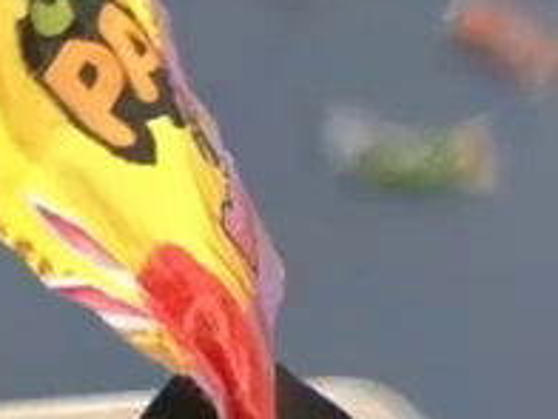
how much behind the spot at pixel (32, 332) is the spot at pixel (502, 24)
18 cm

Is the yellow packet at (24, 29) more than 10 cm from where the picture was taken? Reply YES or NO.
NO

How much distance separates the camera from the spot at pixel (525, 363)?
37 cm

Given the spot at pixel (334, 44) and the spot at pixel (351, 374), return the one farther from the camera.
The spot at pixel (334, 44)

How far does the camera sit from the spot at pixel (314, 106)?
42 cm

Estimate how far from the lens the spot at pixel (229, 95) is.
41 cm

